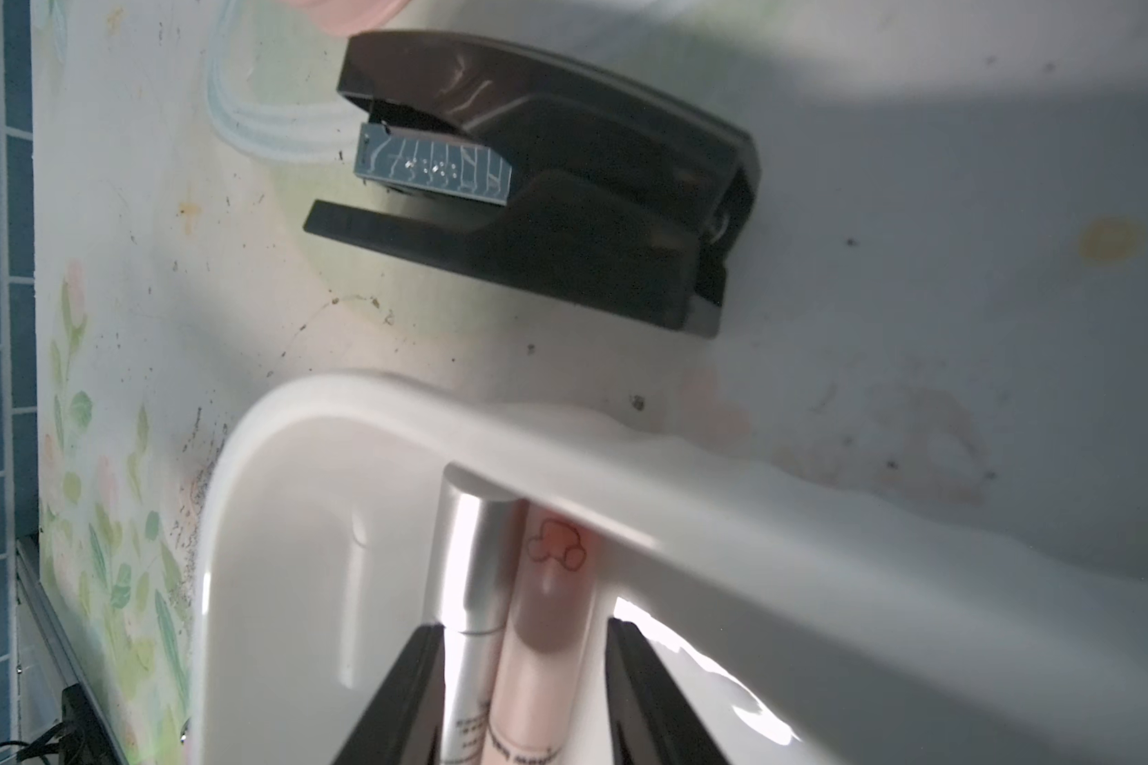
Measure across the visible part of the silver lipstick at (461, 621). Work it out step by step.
Actual size ≈ 1.6 cm
Opposite edges: (427, 616), (504, 628)
Size in pixels = √((504 - 427)² + (628 - 616)²) = 78 px
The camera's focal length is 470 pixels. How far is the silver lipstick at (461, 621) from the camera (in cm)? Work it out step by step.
Distance = focal length × actual size / size in pixels = 470 × 1.6 / 78 = 9.6 cm
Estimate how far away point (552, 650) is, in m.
0.096
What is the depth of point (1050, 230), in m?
0.070
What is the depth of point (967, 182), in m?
0.075
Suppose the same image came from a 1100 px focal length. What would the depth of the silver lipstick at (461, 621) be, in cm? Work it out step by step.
Distance = focal length × actual size / size in pixels = 1100 × 1.6 / 78 = 22.6 cm
